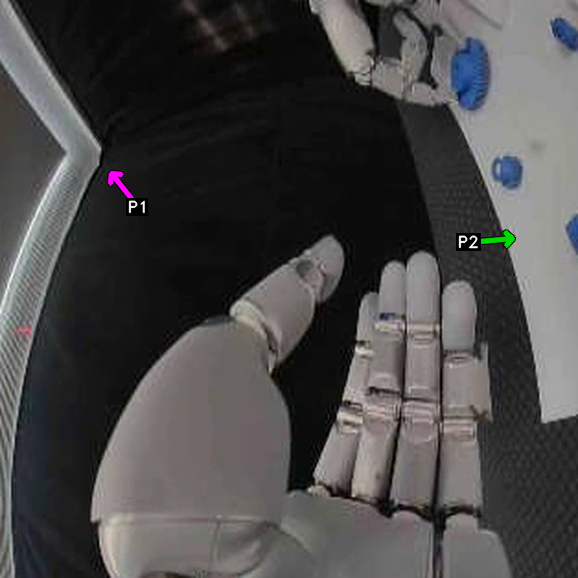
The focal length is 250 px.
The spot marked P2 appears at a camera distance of 6.3 inches.
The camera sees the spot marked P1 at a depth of 55.8 inches.
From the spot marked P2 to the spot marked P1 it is 77.5 inches.
